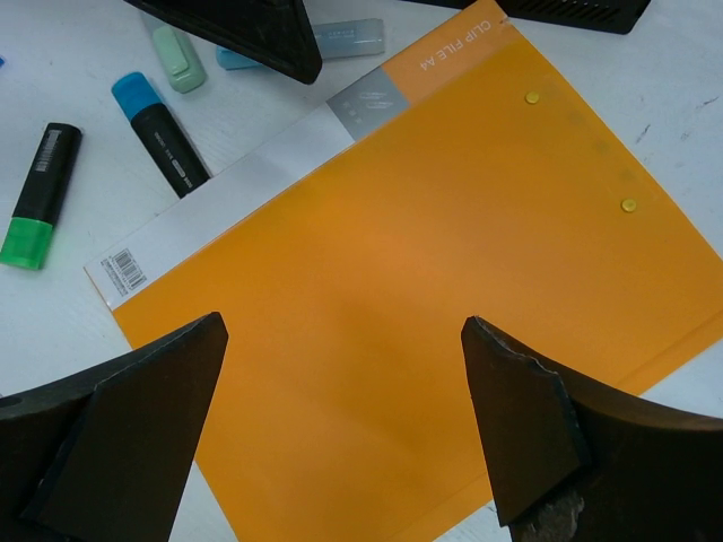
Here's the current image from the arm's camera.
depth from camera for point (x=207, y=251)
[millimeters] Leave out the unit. 283
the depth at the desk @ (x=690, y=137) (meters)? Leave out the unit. 0.267
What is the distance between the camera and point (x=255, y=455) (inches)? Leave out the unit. 10.1
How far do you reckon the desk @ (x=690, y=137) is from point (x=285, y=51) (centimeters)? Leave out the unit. 24.6
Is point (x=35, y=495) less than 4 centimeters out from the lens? No
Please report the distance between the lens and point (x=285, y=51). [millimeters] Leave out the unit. 189
